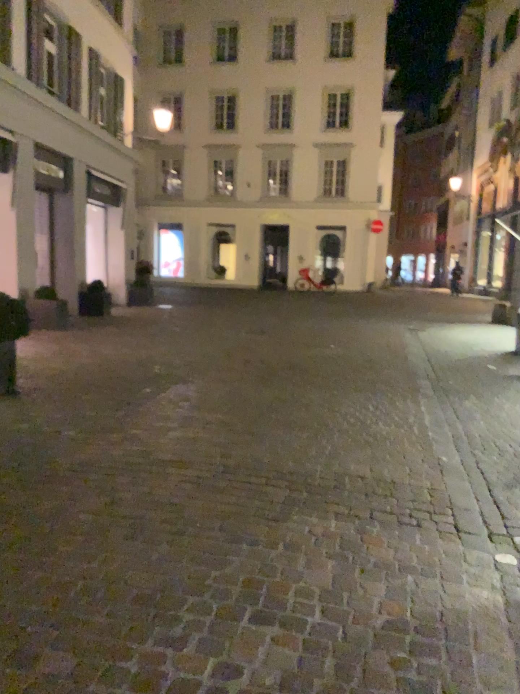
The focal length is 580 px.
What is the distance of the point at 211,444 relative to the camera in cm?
412

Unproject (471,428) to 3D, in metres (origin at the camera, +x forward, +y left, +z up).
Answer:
(4.79, -1.75, -0.73)

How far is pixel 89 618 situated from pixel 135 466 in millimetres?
1543

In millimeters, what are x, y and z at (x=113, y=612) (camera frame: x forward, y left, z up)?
(2209, 552, -1039)

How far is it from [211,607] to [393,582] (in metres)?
0.79

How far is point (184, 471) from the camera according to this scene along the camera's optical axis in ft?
11.9

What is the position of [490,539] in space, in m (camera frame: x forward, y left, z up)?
(2.94, -1.17, -1.01)

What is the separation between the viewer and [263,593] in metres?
2.35

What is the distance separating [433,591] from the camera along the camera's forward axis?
2.45 meters

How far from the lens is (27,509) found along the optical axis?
308 cm

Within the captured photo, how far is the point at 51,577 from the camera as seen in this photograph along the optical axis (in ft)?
8.00

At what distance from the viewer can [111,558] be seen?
2594 mm

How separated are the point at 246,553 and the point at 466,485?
1.66m

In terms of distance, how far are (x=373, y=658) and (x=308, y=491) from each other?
140 centimetres

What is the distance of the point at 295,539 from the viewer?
9.25 ft

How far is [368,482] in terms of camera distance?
11.7ft
